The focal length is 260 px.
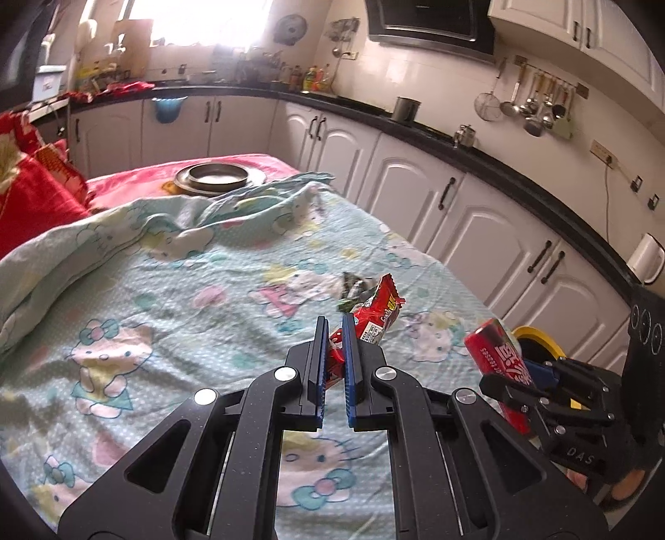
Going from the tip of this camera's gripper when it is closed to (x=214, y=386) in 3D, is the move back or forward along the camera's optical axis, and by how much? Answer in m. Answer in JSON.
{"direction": "forward", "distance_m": 0.050}

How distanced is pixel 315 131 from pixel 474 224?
0.920m

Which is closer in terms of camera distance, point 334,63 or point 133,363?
point 133,363

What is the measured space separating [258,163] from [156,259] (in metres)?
0.442

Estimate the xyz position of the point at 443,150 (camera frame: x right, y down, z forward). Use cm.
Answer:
(39.0, -39.9, 77.3)

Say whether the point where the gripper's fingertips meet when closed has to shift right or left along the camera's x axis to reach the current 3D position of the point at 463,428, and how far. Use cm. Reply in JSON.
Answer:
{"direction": "right", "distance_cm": 3.7}

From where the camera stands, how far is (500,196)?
682mm

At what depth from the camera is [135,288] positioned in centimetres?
22.3

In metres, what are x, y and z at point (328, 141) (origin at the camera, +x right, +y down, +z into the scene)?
(-0.018, -0.616, 1.177)

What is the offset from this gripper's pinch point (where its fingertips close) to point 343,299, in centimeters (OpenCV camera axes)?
(1.4, 0.7, 17.1)

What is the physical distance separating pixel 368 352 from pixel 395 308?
7.3 centimetres

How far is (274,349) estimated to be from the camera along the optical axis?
231mm

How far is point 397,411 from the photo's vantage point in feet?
0.205

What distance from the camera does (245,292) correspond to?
27.2 centimetres

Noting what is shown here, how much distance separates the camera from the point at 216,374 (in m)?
0.191

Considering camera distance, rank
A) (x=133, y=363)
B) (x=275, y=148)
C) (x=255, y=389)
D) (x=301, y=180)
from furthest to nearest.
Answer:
(x=275, y=148)
(x=301, y=180)
(x=133, y=363)
(x=255, y=389)

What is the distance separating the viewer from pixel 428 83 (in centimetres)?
118.4

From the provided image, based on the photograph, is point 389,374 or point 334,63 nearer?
point 389,374

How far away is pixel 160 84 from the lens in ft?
3.620

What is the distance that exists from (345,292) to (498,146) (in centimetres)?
130.8

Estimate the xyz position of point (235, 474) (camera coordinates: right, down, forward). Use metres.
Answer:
(-0.021, 0.046, 0.039)

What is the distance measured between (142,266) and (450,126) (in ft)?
5.032

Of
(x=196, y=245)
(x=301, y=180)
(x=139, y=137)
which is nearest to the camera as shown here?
(x=196, y=245)

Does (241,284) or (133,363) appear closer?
(133,363)

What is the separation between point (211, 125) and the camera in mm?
1187

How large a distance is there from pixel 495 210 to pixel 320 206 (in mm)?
609

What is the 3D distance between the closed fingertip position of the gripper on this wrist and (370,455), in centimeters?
13.7
